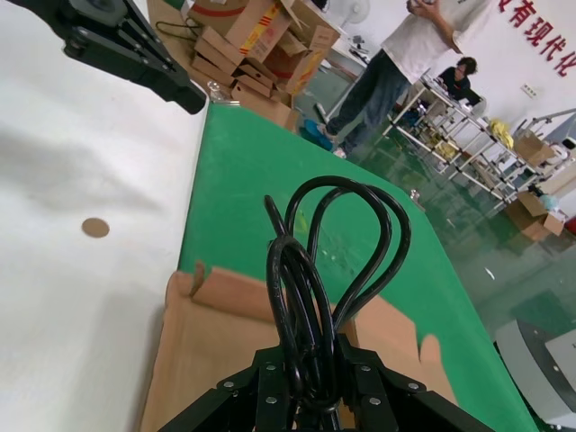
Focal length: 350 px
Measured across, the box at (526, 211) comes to 40.3 cm.
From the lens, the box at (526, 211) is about 468.1 cm away.
